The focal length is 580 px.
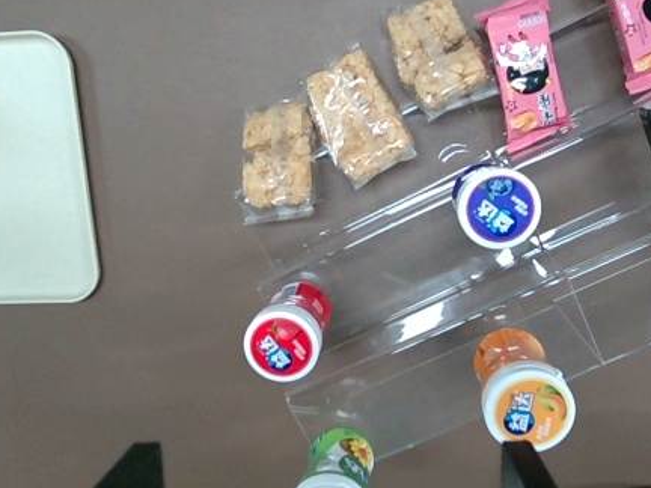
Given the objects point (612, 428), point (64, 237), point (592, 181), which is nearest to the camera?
point (592, 181)

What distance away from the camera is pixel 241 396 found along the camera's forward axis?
0.620 meters

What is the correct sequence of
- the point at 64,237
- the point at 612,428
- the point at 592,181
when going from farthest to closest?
the point at 64,237 > the point at 612,428 > the point at 592,181

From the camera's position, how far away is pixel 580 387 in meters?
0.565

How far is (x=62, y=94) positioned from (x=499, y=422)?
1.646ft

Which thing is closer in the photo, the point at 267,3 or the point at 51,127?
the point at 267,3

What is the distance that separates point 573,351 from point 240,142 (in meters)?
0.385

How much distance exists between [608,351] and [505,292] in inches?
4.65

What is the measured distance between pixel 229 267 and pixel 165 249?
0.068 metres

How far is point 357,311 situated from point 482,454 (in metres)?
0.202

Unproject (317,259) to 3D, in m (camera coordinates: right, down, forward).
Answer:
(-0.007, 0.016, 0.579)

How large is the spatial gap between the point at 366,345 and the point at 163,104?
0.309 m

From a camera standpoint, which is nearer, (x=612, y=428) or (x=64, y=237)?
(x=612, y=428)

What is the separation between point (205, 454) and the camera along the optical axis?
25.13 inches

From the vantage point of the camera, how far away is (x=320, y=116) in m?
0.520

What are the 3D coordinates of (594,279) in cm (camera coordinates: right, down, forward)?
(25.9, 3.4, 53.8)

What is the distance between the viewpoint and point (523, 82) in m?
0.460

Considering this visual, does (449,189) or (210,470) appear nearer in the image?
(449,189)

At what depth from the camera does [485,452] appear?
592 mm

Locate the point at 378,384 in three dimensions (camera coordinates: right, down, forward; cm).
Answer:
(5.4, 14.2, 58.2)

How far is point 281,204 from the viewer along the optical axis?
1.687ft

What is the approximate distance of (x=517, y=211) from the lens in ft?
1.241

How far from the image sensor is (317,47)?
54.2 centimetres
